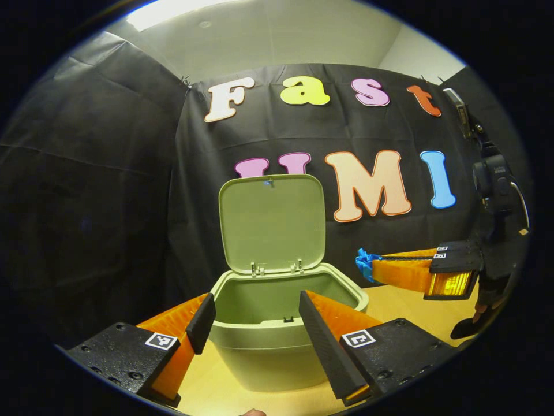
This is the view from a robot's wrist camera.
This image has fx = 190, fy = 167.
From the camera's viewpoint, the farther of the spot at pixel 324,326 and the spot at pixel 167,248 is the spot at pixel 167,248.
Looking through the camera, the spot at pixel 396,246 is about 62.9 cm away.
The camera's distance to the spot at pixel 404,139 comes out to 61.8 cm.
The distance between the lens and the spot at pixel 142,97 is 47.1 cm.
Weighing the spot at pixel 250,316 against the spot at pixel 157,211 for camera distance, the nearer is the spot at pixel 250,316.
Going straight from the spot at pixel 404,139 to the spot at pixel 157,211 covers 112.3 cm.
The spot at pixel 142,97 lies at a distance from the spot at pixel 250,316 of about 93.7 cm.
